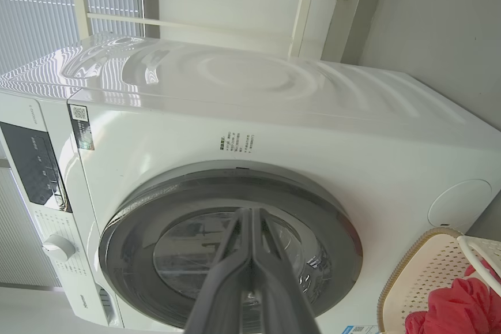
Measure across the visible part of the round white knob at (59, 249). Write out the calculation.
Actual span ≈ 5.2 cm
Opposite edges: (47, 238), (68, 258)
Span in the image = √((68 - 47)² + (258 - 238)²) = 29 px
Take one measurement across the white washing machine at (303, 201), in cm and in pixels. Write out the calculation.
Actual span ≈ 76.7 cm
Opposite edges: (12, 169), (474, 220)
Span in the image = √((474 - 12)² + (220 - 169)²) = 465 px
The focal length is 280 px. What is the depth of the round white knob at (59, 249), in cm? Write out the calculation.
Depth = focal length · actual span / span in the image = 280 · 5.2 / 29 = 50.2 cm
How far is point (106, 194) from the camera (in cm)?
44.1
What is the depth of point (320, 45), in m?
1.230
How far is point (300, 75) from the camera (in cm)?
60.2
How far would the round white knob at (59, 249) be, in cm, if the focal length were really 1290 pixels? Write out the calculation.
Depth = focal length · actual span / span in the image = 1290 · 5.2 / 29 = 231.3 cm
